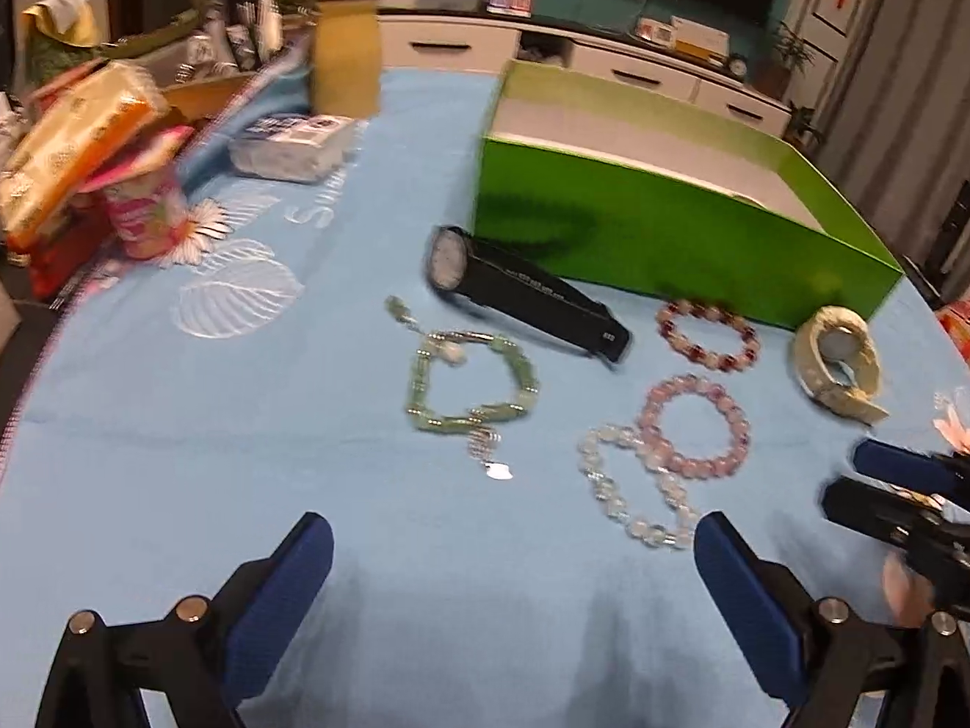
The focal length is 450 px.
<question>What's the span of the black watch located at 468,267 along its longest direction? (Unit: cm) Digits only.</question>
<answer>10.6</answer>
<question>If you measured straight from the green-rimmed box located at 607,181 to the black watch located at 468,267 with a ruler, what would you get? (Unit: cm) Digits only.</question>
<answer>7.7</answer>
